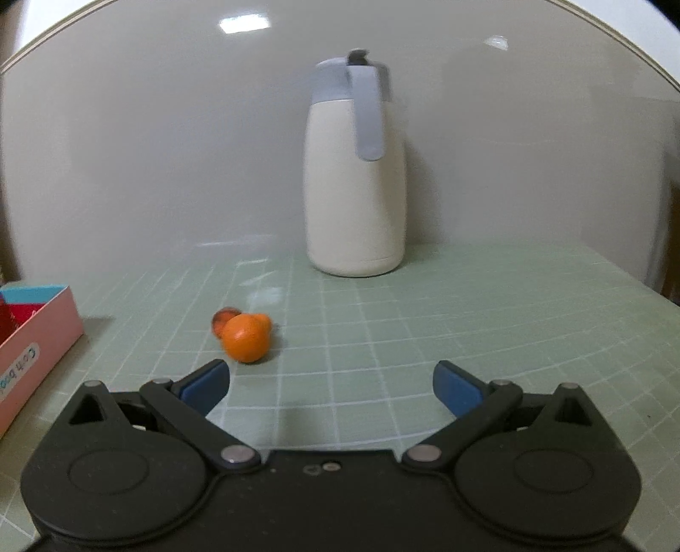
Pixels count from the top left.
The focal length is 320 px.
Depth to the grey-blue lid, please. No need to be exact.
301 millimeters

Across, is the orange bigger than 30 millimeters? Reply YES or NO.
YES

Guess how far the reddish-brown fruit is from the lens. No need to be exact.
258 millimeters

